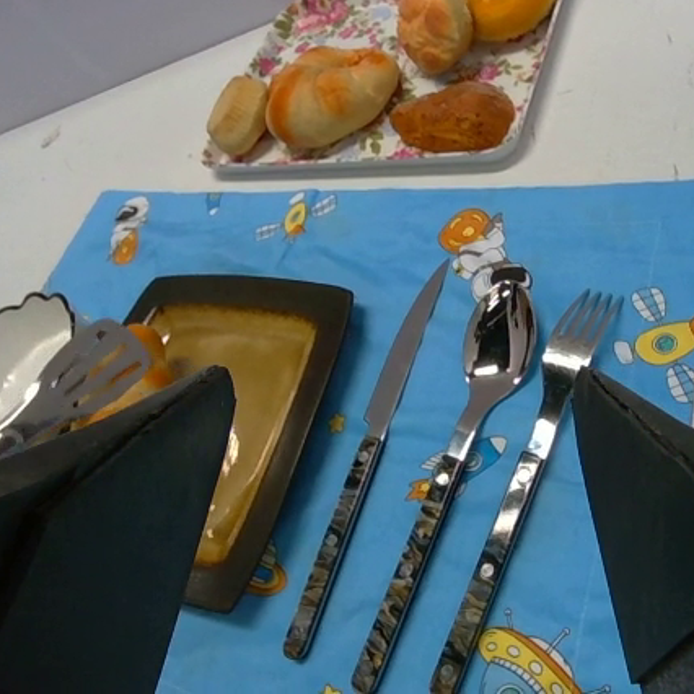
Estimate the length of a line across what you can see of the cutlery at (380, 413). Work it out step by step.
True size ≈ 22.2 cm
Endpoints: (291, 656), (430, 277)
Apparent size = √((430 − 291)² + (656 − 277)²) = 404 px
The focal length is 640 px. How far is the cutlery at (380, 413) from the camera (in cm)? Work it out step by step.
Distance = focal length × true size / apparent size = 640 × 22.2 / 404 = 35.2 cm
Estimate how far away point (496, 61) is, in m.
0.48
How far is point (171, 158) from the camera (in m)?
0.60
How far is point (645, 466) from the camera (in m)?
0.11
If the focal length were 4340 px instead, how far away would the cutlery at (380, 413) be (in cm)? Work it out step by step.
Distance = focal length × true size / apparent size = 4340 × 22.2 / 404 = 238.5 cm
